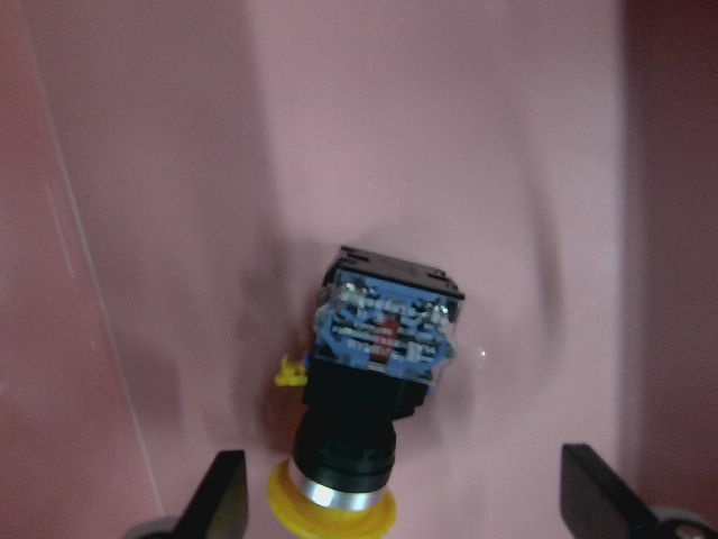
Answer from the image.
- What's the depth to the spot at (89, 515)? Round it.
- 14 centimeters
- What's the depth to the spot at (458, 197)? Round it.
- 15 centimeters
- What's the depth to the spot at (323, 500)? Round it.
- 14 centimeters
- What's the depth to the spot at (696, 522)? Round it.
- 10 centimeters
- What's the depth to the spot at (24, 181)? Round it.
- 13 centimeters
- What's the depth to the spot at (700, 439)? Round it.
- 18 centimeters
